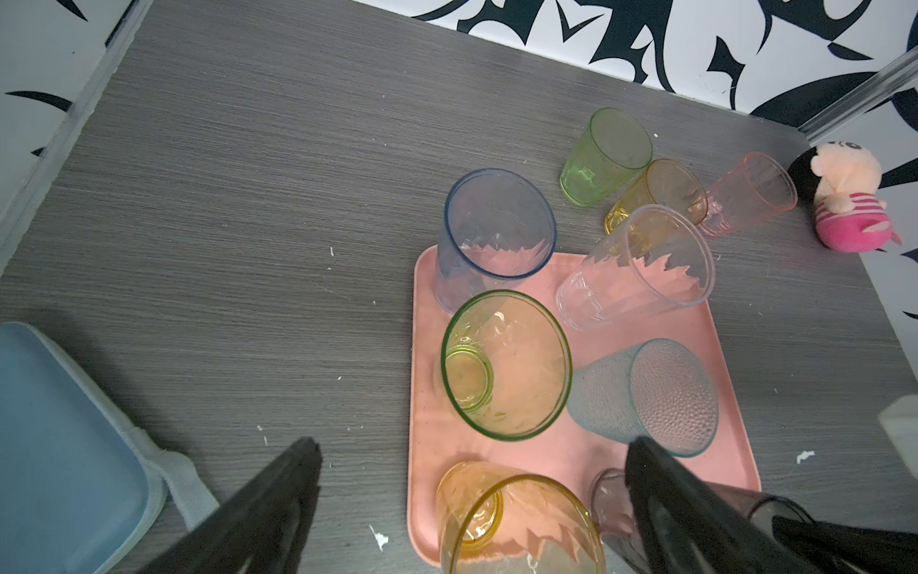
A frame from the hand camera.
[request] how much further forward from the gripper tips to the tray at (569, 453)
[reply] about 0.149 m
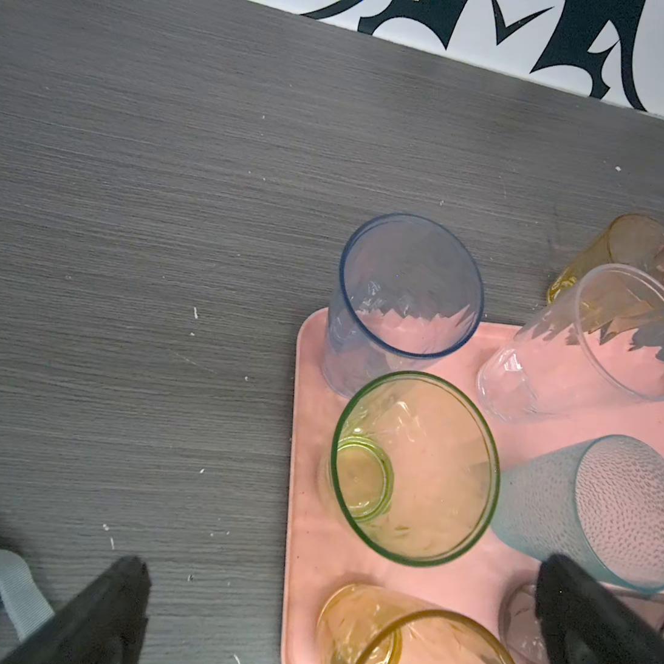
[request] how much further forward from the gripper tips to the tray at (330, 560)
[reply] about 0.140 m
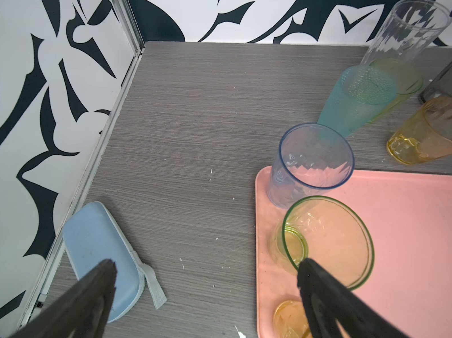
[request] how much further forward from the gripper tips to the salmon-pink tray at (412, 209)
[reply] about 0.188 m
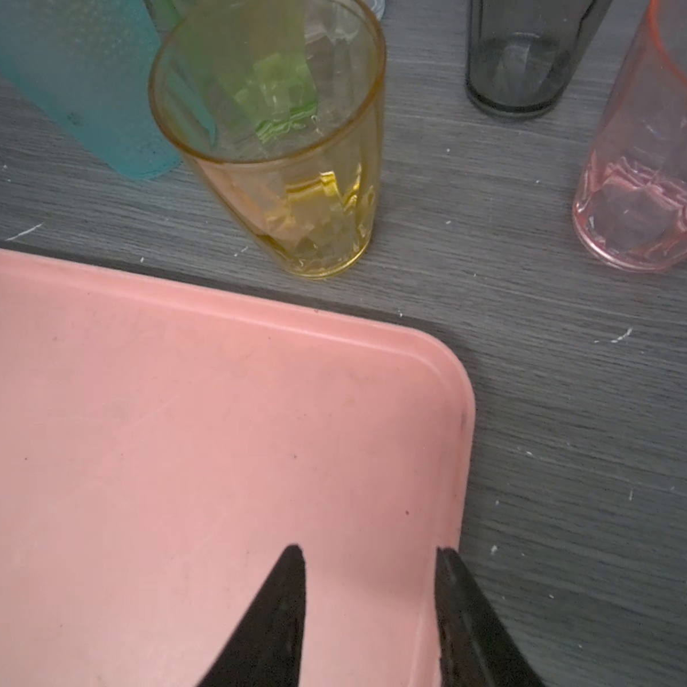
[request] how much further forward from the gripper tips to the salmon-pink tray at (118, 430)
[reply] about 0.090 m
